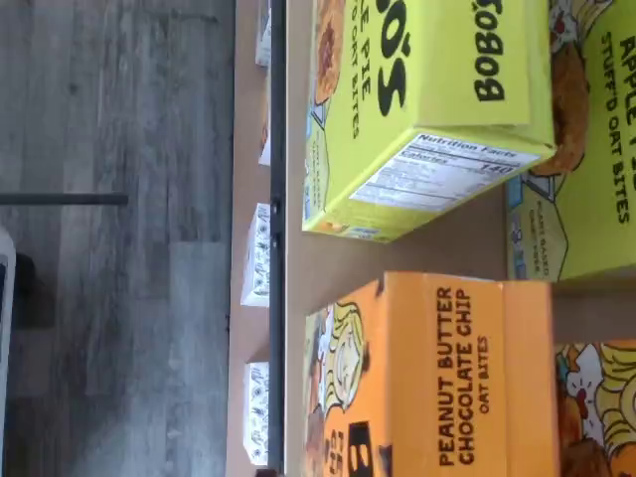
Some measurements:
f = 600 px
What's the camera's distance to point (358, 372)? 18.6 cm from the camera.
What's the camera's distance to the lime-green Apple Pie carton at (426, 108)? 17.6 cm from the camera.
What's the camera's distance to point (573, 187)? 28.4 cm from the camera.
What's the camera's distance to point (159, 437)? 95.3 cm from the camera.
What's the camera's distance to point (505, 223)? 34.2 cm from the camera.
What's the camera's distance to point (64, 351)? 95.1 cm from the camera.
